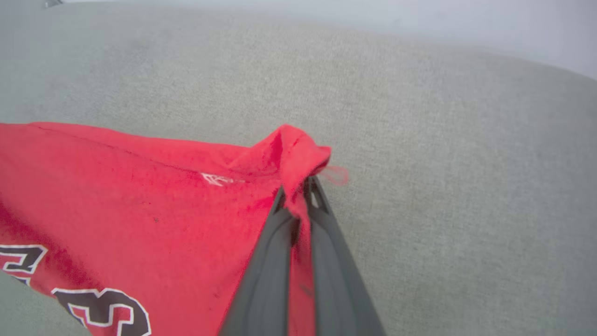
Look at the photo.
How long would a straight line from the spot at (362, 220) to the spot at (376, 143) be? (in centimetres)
It comes to 8.3 centimetres.
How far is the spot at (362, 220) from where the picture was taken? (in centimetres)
Roughly 21.3 centimetres.
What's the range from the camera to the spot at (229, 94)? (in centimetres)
Roughly 28.3 centimetres.
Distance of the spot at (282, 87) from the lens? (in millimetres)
I'd estimate 281 millimetres.
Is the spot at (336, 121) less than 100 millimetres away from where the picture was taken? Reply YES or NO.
NO
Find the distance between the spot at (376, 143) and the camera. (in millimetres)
The spot at (376, 143) sits about 242 millimetres away.
